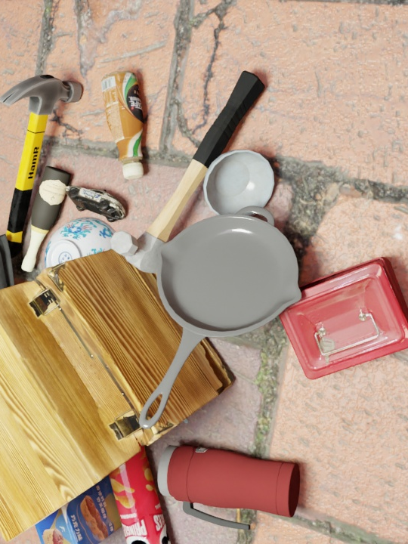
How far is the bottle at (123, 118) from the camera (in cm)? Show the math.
Edge pixels: (118, 71), (134, 179)
Physical size across the line of sight ≈ 17.4 cm
Size in the image = √((134 − 118)² + (179 − 71)²) = 109 px
Focal length ≈ 690 px
Depth = focal length × physical size ÷ size in the image = 690 × 17.4 ÷ 109 = 110.1 cm
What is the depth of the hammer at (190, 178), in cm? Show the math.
Edge pixels: (263, 82), (124, 258)
Physical size across the line of sight ≈ 33.2 cm
Size in the image = √((263 − 124)² + (258 − 82)²) = 224 px
Depth = focal length × physical size ÷ size in the image = 690 × 33.2 ÷ 224 = 102.3 cm
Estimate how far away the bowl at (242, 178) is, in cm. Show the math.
Edge pixels: (203, 182), (274, 182)
Physical size across the line of sight ≈ 10.5 cm
Size in the image = 274 − 203 = 71 px
Depth = focal length × physical size ÷ size in the image = 690 × 10.5 ÷ 71 = 102.0 cm
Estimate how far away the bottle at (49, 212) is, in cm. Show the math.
Edge pixels: (59, 168), (27, 272)
Physical size across the line of sight ≈ 18.7 cm
Size in the image = √((59 − 27)² + (272 − 168)²) = 109 px
Depth = focal length × physical size ÷ size in the image = 690 × 18.7 ÷ 109 = 118.4 cm
